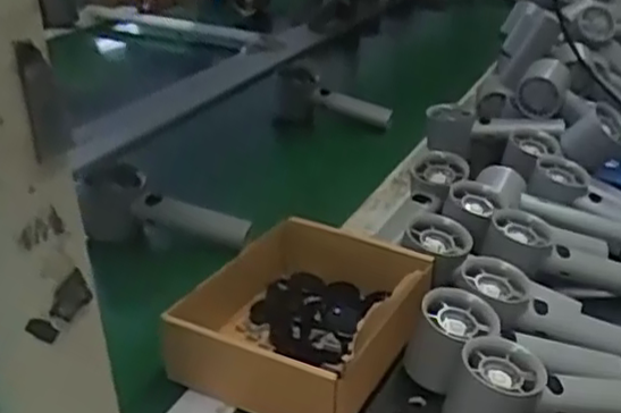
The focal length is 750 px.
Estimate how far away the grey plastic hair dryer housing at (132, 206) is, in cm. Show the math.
Opposite edges: (81, 211), (250, 221)
Actual span ≈ 15.3 cm
Apparent span = √((250 - 81)² + (221 - 211)²) = 169 px
Distance from the camera = focal length × actual span / apparent span = 750 × 15.3 / 169 = 67.9 cm
